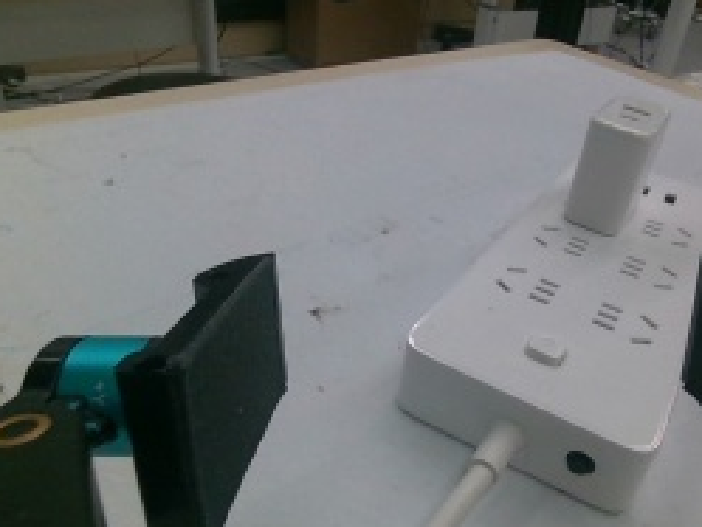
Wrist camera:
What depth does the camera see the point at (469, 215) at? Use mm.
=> 339mm.
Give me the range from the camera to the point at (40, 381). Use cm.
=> 8.7cm.
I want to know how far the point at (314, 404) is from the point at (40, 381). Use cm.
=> 13.8cm.
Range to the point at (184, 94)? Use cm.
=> 46.8cm.
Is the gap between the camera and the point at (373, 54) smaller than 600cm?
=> Yep.
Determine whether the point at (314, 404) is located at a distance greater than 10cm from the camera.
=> Yep.
